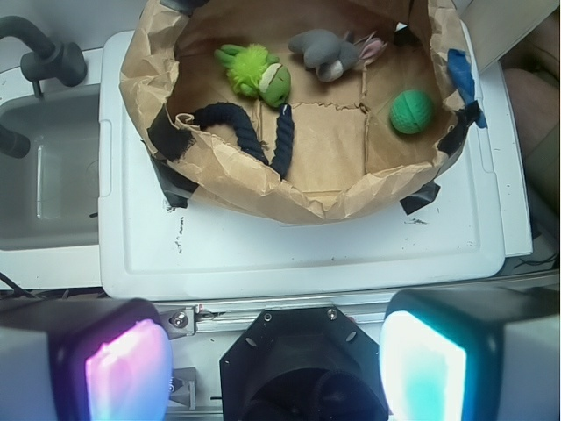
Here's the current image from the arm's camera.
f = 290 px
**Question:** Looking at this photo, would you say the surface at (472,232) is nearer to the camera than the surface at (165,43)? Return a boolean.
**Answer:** False

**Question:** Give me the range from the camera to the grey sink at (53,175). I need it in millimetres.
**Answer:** 341 millimeters.

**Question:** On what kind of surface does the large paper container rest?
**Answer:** A white countertop or board

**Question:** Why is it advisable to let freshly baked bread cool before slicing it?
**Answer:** Cooling allows the crumb to set, so the bread slices cleanly without becoming gummy.

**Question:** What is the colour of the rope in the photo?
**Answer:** Dark navy blue

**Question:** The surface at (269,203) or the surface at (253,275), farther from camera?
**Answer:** The surface at (253,275).

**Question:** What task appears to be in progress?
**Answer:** Picking up or putting away toys

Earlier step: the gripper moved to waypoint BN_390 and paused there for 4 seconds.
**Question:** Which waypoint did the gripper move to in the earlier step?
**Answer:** BN_390

